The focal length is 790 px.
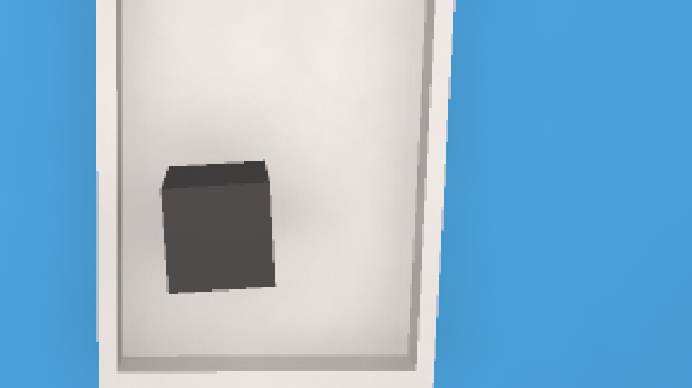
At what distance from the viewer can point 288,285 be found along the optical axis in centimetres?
31.4

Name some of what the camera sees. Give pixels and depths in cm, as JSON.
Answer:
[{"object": "block", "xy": [218, 227], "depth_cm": 26.6}, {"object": "tray", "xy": [280, 68], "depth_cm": 29.3}]

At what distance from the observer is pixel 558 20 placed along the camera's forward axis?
0.308 m

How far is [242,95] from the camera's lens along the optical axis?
293 mm

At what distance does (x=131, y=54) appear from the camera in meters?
0.284

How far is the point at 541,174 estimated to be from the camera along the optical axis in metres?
0.322
